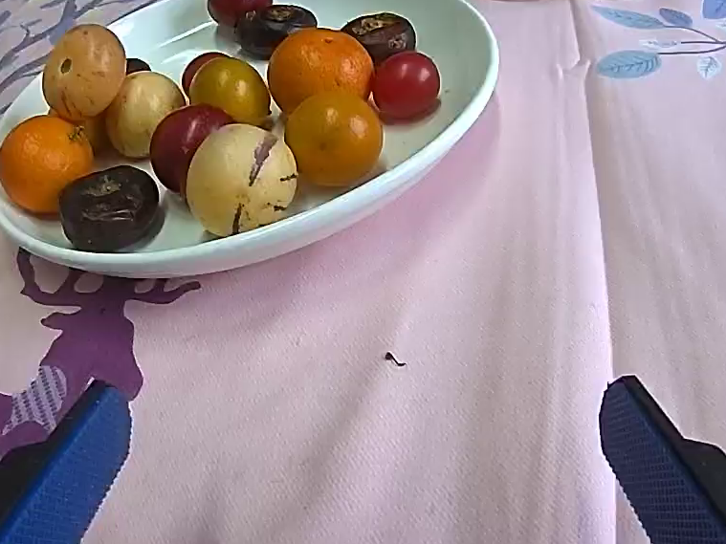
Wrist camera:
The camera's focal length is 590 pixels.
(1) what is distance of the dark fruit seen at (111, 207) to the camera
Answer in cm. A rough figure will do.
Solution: 21 cm.
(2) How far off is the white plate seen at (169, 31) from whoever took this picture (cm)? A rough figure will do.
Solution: 35 cm.
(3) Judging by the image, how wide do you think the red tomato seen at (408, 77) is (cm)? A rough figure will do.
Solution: 3 cm.
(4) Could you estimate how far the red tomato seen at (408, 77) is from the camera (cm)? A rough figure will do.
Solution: 25 cm.
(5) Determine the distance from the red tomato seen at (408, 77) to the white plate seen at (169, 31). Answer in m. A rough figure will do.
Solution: 0.19 m.
